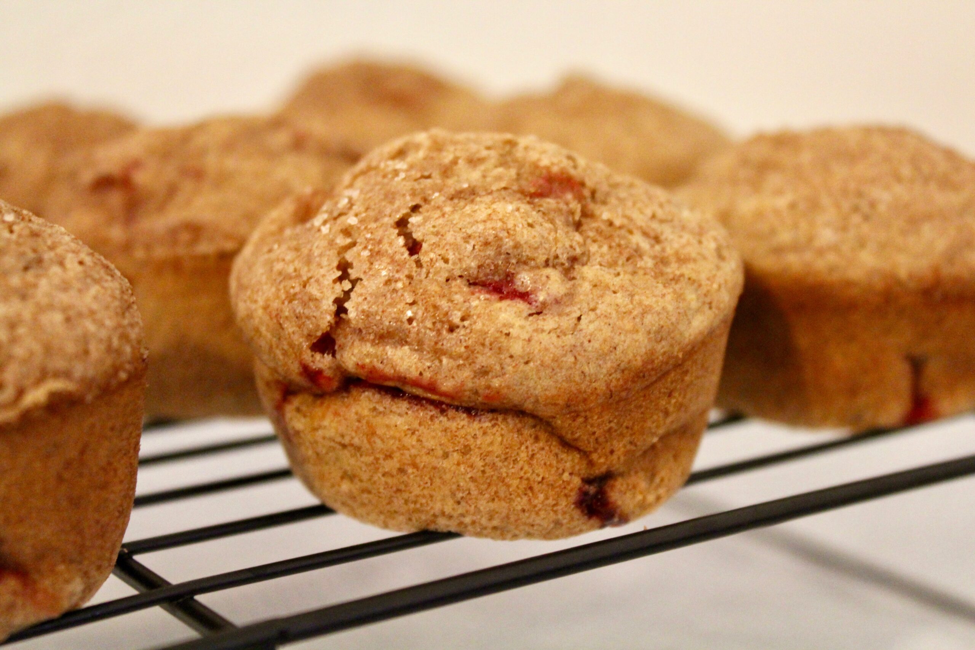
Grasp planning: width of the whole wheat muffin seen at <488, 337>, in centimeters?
The whole wheat muffin seen at <488, 337> measures 6.7 centimeters across.
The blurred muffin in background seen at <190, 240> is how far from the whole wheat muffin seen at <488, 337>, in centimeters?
Measured point to point, the whole wheat muffin seen at <488, 337> and the blurred muffin in background seen at <190, 240> are 7.6 centimeters apart.
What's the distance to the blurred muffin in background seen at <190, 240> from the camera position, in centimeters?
The distance between the lens and the blurred muffin in background seen at <190, 240> is 26.3 centimeters.
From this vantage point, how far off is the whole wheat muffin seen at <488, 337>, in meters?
The camera is separated from the whole wheat muffin seen at <488, 337> by 0.207 meters.
